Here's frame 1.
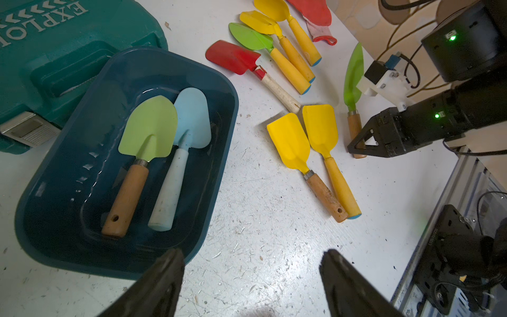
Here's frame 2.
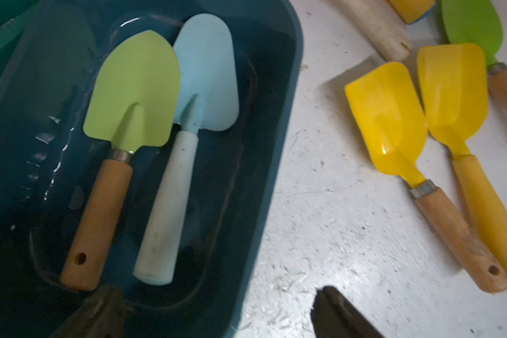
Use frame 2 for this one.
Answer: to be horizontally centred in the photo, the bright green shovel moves right.
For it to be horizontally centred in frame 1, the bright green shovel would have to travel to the left.
